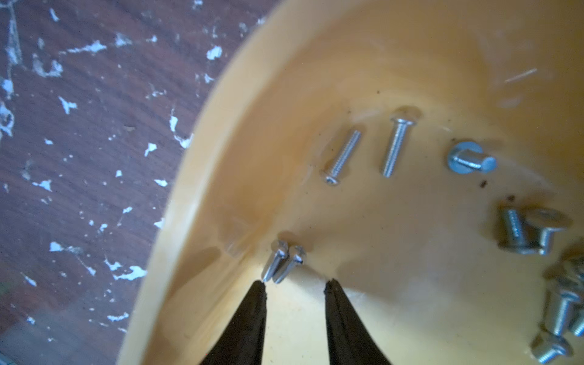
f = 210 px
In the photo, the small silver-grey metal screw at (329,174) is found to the right of the gripper.
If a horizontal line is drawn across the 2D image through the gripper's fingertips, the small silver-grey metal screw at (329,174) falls above it.
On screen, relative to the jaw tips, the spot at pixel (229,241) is higher.
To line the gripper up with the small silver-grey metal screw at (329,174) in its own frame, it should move 16 millimeters right and 50 millimeters up.
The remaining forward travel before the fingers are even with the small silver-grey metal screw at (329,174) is 19 millimeters.
